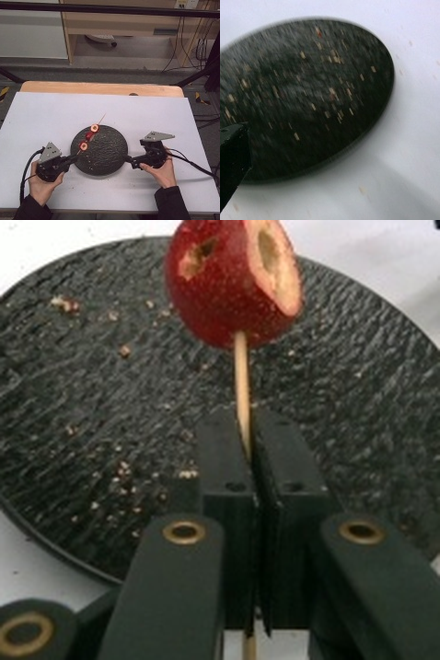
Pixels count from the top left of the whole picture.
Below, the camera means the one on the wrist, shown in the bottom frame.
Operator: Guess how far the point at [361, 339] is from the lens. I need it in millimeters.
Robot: 249
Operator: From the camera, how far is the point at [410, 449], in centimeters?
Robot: 20.6
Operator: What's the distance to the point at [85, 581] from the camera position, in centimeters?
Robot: 16.5
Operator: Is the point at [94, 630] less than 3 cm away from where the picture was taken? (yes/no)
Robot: No
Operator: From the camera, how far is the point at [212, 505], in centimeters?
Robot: 7.8
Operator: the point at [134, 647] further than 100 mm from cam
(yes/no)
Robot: No
